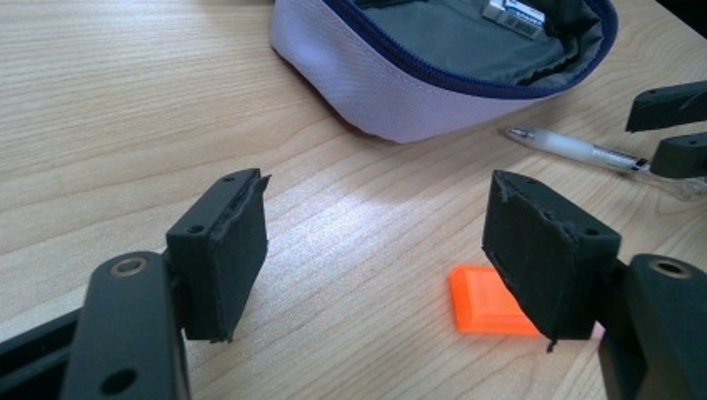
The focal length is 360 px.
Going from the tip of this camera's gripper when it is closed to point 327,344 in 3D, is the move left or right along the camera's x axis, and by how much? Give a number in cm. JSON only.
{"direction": "left", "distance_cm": 1.8}

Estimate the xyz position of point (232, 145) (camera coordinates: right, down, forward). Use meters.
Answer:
(-0.049, -0.022, 0.145)

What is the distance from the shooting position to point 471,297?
0.128m

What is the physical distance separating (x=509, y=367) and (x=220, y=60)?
177 mm

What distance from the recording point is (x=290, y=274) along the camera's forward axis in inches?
4.93

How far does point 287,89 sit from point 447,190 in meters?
0.089

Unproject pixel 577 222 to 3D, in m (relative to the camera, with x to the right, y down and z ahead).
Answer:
(0.047, 0.005, 0.075)

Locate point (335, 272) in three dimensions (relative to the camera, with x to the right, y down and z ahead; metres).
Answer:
(-0.006, 0.026, 0.130)

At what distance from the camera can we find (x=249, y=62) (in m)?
0.172

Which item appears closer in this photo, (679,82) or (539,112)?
(539,112)

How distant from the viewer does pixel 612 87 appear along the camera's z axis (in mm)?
280

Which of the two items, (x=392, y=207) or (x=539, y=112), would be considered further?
(x=539, y=112)

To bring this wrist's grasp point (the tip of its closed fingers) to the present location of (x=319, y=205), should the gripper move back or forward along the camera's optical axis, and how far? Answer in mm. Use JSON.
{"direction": "forward", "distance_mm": 31}

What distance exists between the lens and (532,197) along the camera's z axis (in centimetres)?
8.7

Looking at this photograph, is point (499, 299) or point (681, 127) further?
point (681, 127)

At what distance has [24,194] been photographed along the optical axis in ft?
0.369

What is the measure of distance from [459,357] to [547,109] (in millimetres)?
179

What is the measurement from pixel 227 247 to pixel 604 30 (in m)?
0.270

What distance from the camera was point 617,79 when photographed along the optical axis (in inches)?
11.48

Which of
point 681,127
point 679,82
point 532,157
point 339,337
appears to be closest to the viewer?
point 339,337

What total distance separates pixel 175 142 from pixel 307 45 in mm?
72

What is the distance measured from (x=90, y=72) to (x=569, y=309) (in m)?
0.180

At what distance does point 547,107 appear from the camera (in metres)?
0.234

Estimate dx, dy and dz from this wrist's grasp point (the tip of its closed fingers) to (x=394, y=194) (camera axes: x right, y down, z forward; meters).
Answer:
(0.008, -0.005, 0.046)

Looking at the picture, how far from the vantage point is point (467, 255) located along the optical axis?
5.99 inches

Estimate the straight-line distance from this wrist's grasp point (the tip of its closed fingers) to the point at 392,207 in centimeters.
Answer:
4.2

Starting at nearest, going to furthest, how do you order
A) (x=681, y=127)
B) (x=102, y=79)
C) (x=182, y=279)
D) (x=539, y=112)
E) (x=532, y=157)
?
(x=182, y=279) < (x=102, y=79) < (x=532, y=157) < (x=539, y=112) < (x=681, y=127)
